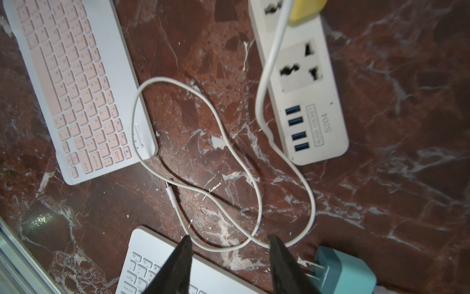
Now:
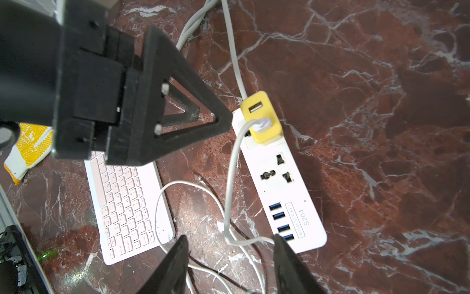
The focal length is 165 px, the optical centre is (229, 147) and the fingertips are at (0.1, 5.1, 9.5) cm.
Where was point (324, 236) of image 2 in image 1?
[345, 144]
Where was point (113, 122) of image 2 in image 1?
out of view
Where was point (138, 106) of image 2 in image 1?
out of view
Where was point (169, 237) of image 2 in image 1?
[149, 153]
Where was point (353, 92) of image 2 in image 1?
out of view
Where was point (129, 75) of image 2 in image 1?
out of view
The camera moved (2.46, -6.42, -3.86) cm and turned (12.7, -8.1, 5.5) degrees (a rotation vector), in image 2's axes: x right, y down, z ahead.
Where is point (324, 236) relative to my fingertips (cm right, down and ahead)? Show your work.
Match in image 1: (345, 144)
Lens distortion: small, but non-square pixels can throw off triangulation
Depth ≈ 16.1 cm
Right of the camera ≈ 9.3 cm
Down from the camera ≈ 8.0 cm
From the fingertips = (right, down, depth) − fingertips = (9.3, 8.0, 16.1) − (0.1, 5.1, 9.5) = (9.2, 2.9, 6.6) cm
Between the fingers? no
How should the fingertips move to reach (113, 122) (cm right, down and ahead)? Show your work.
Match in image 1: out of view, so can't triangulate
Depth ≈ 8.0 cm
Right of the camera = (x − centre x) × depth / focal length = (113 − 229) × 8.0 / 165 = -5.6 cm
Down from the camera = (y − centre y) × depth / focal length = (122 − 147) × 8.0 / 165 = -1.2 cm
From the fingertips = (right, down, depth) − fingertips = (-5.6, -1.2, 8.0) − (0.1, 5.1, 9.5) = (-5.7, -6.3, -1.5) cm
Between the fingers? no
